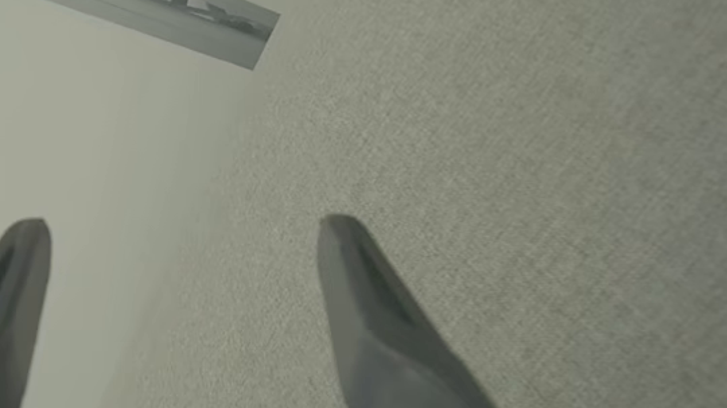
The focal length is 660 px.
Input: Give me the depth of the point at x=172, y=239. Measure in millimeters.
Output: 844
Input: Depth to the point at x=444, y=202, please. Measure in millimeters.
Output: 222
Input: What's the distance to the point at x=706, y=120 from the camera position? Measure in millimeters.
Output: 164
Input: I'd like the distance from the camera to the point at x=257, y=340. Measure in millimeters.
Output: 299
Input: If you measured from the camera, would the point at x=317, y=97 or the point at x=34, y=0 be closer?
Output: point at x=317, y=97
